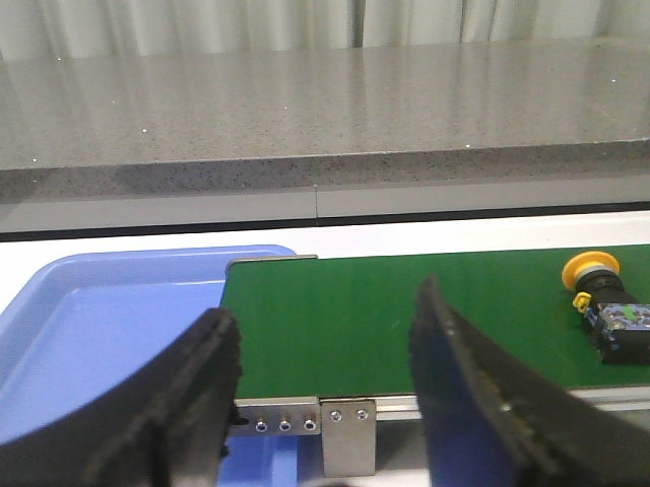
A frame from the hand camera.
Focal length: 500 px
Q: From where the camera stands, is pixel [235, 164] or pixel [503, 416] closer?
A: Pixel [503, 416].
Q: From where the camera stands, is pixel [122, 25] or pixel [169, 151] closer?
A: Pixel [169, 151].
Q: From where the camera stands, is pixel [547, 175] or pixel [568, 470] closer?
A: Pixel [568, 470].
Q: How far do you reckon pixel [16, 261] is from pixel [169, 151]?
A: 21.1 cm.
Q: What depth would a depth sensor at the camera report for pixel [16, 261]?
A: 57.2 cm.
Q: Q: distance between pixel [503, 416] and pixel [122, 25]?
A: 113.8 cm.
Q: Can you estimate how far pixel [547, 175] is from pixel [235, 164]?
A: 36.1 cm.
